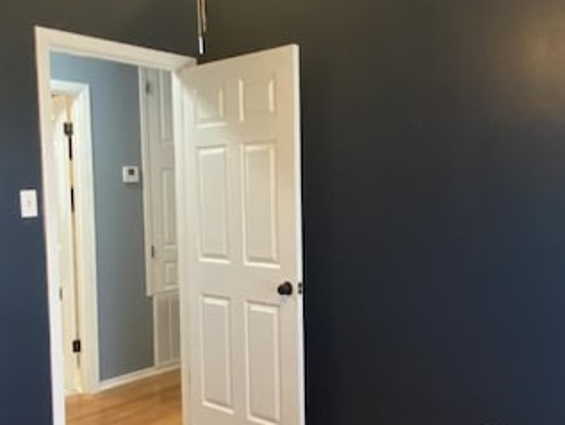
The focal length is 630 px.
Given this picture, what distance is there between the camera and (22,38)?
2.77 m

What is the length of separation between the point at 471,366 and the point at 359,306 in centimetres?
58

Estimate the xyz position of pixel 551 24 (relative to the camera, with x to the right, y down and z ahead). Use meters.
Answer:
(0.99, -0.69, 2.36)

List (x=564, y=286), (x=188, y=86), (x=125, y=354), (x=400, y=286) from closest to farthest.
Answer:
(x=564, y=286) → (x=400, y=286) → (x=188, y=86) → (x=125, y=354)

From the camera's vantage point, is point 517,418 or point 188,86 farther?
point 188,86

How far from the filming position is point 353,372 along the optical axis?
2990mm

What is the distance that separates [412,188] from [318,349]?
950 millimetres

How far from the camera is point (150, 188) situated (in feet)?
15.5

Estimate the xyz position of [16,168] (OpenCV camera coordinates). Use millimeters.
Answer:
(-1149, -187, 2743)

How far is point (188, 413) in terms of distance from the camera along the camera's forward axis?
3569 mm

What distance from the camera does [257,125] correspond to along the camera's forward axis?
3041mm

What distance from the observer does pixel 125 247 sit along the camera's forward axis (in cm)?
459

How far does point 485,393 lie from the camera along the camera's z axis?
2575mm

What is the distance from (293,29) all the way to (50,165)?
1.33 m

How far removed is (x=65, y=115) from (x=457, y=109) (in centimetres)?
291

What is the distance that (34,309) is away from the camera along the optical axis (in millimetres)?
2790

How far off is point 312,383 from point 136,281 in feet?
6.44

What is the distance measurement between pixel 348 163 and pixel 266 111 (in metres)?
0.46

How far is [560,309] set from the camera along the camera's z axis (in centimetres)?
237

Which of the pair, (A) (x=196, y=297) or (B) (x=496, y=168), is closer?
(B) (x=496, y=168)

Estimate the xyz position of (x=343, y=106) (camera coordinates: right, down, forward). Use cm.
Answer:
(28, -49, 298)

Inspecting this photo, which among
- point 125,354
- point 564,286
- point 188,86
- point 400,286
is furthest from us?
point 125,354

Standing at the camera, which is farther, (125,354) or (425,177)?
(125,354)
